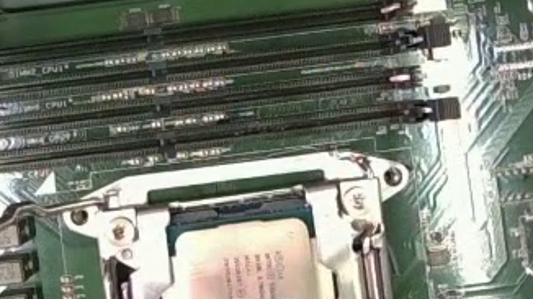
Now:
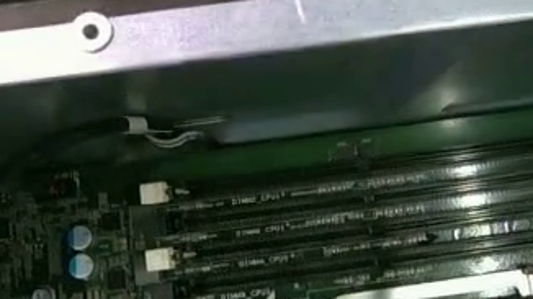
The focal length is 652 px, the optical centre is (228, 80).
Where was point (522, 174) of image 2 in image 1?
[338, 46]
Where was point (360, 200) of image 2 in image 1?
[151, 73]
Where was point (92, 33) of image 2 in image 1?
out of view
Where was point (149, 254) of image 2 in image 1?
out of view
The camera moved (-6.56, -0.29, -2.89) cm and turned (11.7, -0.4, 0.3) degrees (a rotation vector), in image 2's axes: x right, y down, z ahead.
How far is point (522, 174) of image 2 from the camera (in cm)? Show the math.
Match in image 1: (338, 46)
Lens distortion: small
Without the rotation = (338, 46) rotated by (-11.7, 0.4, -0.3) degrees = (344, 179)
Parallax in x = 344 - 522 = -178 px
Pixels from centre = 344 - 228 = 116 px
Depth = (focal length * move right - pixels from centre * move ahead) / parallax = (652 * (-6.56) - 116 * (-2.89)) / (-178) = (-4277.12 - (-335.24)) / (-178) = -3941.88 / (-178) = 22.1 cm
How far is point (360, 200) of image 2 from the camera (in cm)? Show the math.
Match in image 1: (151, 73)
Lens distortion: small
Without the rotation = (151, 73) rotated by (-11.7, 0.4, -0.3) degrees = (155, 208)
Parallax in x = 155 - 360 = -205 px
Pixels from centre = 155 - 228 = -73 px
Depth = (focal length * move right - pixels from centre * move ahead) / parallax = (652 * (-6.56) - (-73) * (-2.89)) / (-205) = (-4277.12 - 210.97) / (-205) = -4488.09 / (-205) = 21.9 cm
